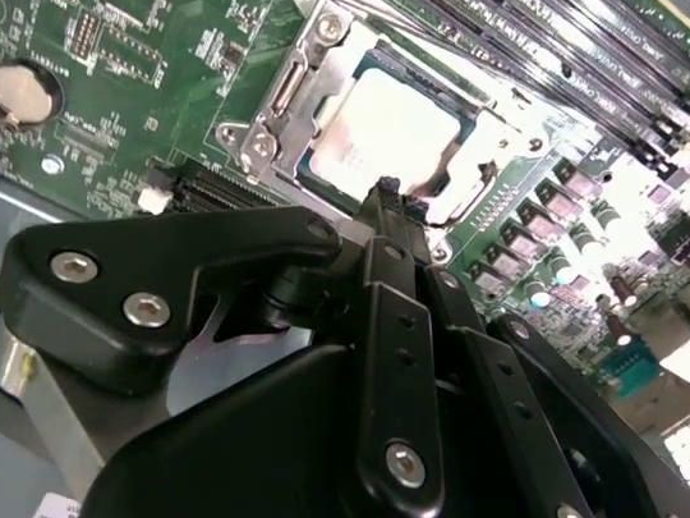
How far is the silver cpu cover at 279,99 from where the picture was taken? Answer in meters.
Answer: 0.168 m
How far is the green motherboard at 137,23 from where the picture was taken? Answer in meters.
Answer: 0.162 m
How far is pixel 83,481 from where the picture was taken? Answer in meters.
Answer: 0.065 m
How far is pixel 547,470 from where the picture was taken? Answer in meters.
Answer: 0.072 m
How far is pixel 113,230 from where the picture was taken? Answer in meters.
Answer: 0.082 m
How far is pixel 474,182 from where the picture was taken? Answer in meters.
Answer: 0.175 m
